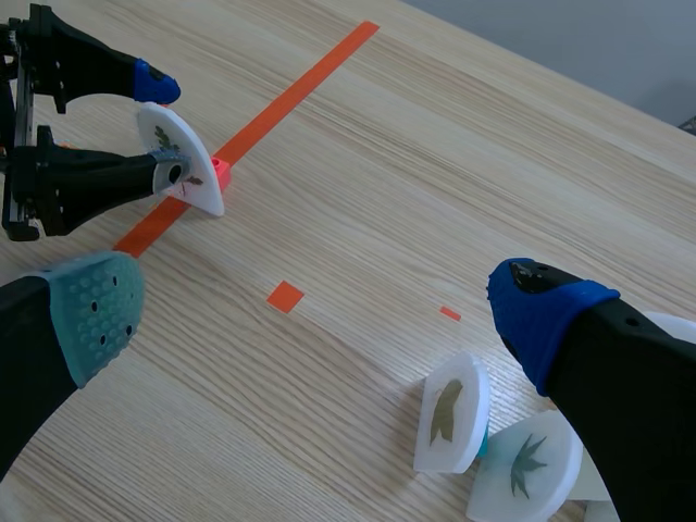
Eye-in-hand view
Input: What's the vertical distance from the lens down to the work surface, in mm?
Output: About 287 mm
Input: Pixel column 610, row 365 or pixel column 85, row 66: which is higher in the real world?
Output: Pixel column 610, row 365
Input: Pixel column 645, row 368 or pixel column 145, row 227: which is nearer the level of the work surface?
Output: Pixel column 145, row 227
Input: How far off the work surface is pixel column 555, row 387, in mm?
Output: About 197 mm
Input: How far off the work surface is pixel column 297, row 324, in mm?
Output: About 0 mm
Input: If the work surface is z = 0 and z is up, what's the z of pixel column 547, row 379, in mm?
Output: About 197 mm
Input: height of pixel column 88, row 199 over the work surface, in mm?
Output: About 82 mm
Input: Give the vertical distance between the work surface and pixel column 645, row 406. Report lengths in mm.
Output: About 220 mm
